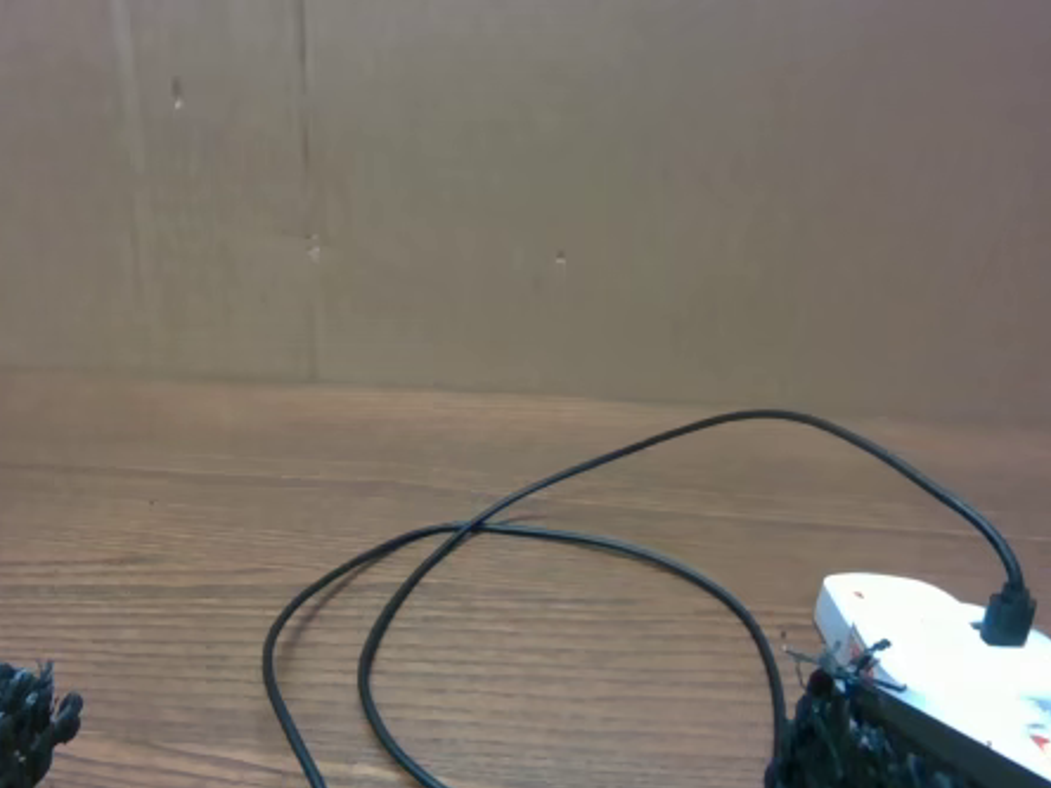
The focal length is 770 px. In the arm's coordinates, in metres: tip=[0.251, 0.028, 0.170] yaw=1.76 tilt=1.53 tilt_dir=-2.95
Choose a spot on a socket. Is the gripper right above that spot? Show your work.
Socket: pixel (931, 654)
Going straight down, the gripper lands: below the image
Offset right in the image ≈ 0.190 m
Offset up in the image ≈ 0.150 m
Image right, in the arm's axes = (cos(yaw), sin(yaw)) = (cos(1.76), sin(1.76)) = (-0.188, 0.982)
Image up, in the arm's axes = (-sin(yaw), cos(yaw)) = (-0.982, -0.188)
Move = offset right × image right + offset up × image up = 0.190 × (-0.188, 0.982) + 0.150 × (-0.982, -0.188) = (-0.183, 0.158) m
New position = tip + move = (0.251, 0.028) + (-0.183, 0.158) = (0.068, 0.186) m
Distance to move = √((-0.183)² + 0.158²) = 0.242 m
Lined up (within 0.02 m)? 0.242 ≥ 0.02, so no
